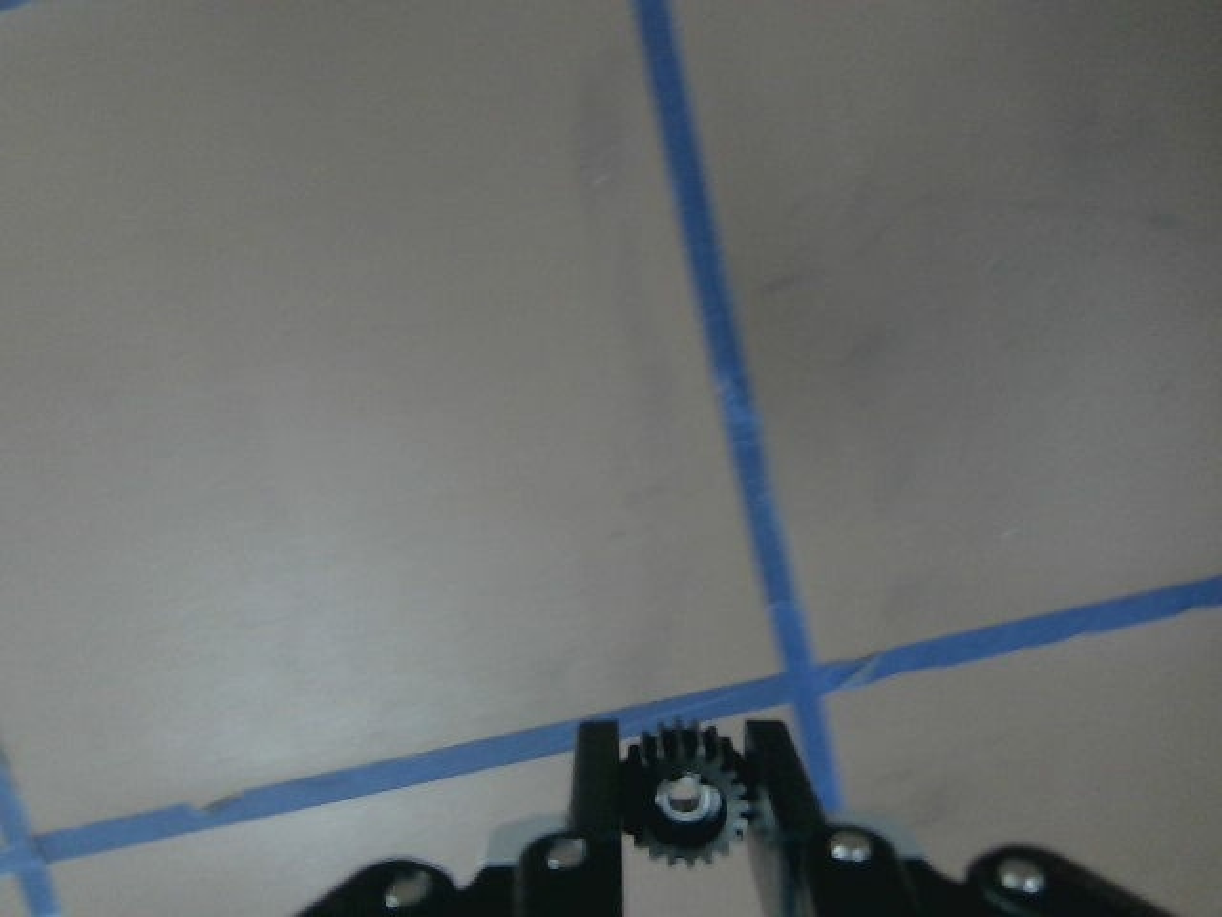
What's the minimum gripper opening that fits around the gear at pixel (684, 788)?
0.7 in
